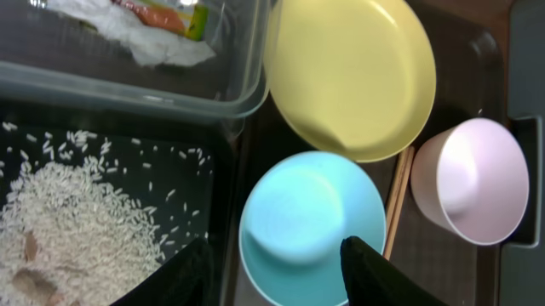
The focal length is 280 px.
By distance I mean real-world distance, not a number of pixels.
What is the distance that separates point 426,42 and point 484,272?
26.6cm

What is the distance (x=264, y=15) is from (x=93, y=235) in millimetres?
192

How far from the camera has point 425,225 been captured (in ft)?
0.96

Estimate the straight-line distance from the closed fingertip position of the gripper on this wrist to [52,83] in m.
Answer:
0.13

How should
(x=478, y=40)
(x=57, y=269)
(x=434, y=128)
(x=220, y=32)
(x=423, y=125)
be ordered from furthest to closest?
(x=478, y=40)
(x=434, y=128)
(x=423, y=125)
(x=220, y=32)
(x=57, y=269)

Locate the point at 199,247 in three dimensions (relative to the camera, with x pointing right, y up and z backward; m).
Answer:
(-0.023, -0.029, -0.085)

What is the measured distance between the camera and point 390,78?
28.8 cm

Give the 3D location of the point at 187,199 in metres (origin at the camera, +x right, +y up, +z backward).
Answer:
(-0.070, -0.037, -0.224)

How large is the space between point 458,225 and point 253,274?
222 millimetres

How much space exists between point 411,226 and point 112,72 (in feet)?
1.02

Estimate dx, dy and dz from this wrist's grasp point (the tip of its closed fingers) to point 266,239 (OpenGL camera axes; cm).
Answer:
(-0.6, -4.0, -14.2)

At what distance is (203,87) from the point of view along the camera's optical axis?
0.763ft

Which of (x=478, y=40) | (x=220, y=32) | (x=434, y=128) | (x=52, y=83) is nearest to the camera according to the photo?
(x=52, y=83)

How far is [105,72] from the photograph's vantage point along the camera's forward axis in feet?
0.70

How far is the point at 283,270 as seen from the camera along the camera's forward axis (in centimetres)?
23.6

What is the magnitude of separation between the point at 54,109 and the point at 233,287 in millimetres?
183

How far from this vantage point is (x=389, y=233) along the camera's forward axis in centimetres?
27.5

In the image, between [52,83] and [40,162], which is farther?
[40,162]

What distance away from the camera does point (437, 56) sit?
0.32 m

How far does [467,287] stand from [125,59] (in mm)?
410

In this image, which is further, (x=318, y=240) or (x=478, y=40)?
(x=478, y=40)

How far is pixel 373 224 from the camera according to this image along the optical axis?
0.24 metres

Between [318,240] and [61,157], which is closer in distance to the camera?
[61,157]

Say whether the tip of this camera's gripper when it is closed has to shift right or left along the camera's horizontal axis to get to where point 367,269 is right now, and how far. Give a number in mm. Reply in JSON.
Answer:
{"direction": "right", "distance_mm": 25}

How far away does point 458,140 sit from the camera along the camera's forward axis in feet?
0.94

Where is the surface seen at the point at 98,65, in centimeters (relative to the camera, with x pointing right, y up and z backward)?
(-13.6, 6.8, -21.1)

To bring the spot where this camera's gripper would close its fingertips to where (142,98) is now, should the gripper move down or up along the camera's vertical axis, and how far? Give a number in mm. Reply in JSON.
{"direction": "up", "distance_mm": 60}
